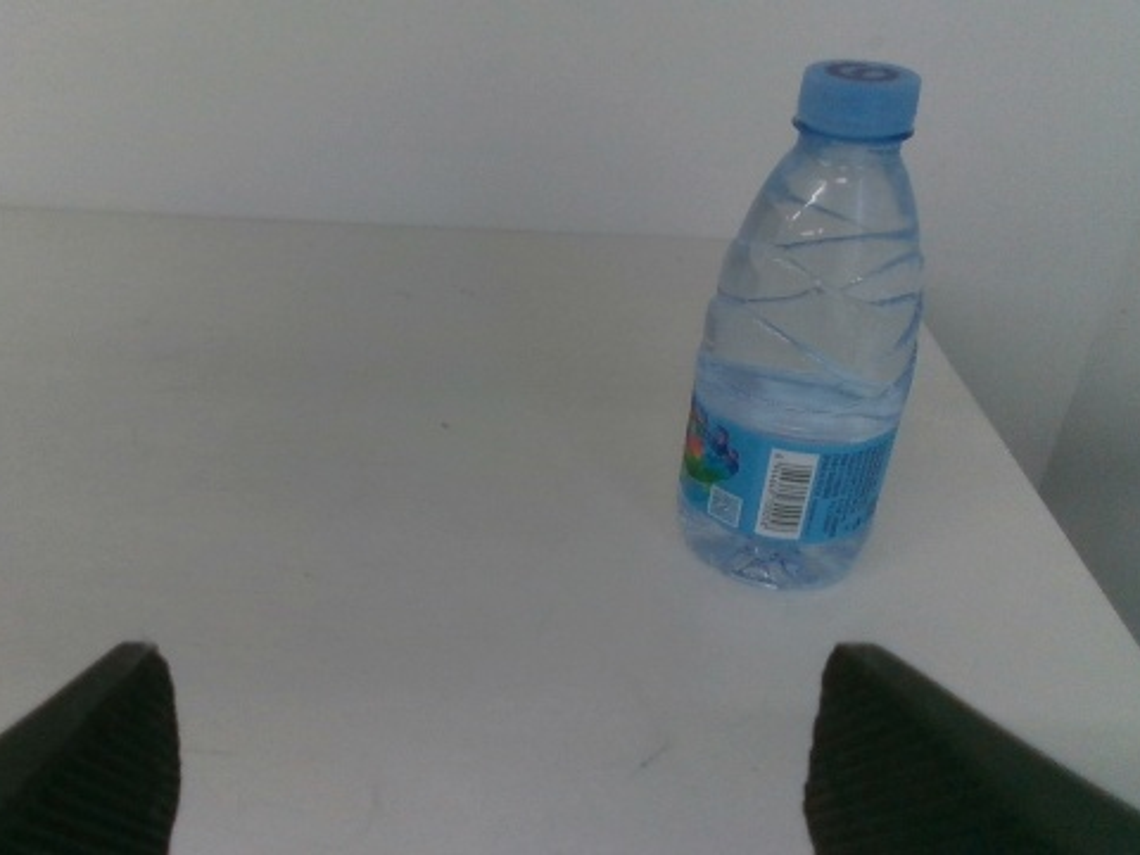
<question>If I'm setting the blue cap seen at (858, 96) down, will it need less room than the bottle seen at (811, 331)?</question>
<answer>yes</answer>
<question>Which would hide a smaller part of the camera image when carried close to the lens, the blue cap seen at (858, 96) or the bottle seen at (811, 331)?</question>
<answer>the blue cap</answer>
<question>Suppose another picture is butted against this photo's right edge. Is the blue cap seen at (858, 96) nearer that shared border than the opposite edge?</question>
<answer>yes</answer>
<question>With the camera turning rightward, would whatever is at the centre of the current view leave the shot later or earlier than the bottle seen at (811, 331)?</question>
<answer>earlier</answer>
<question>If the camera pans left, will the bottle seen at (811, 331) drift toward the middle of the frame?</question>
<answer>no</answer>
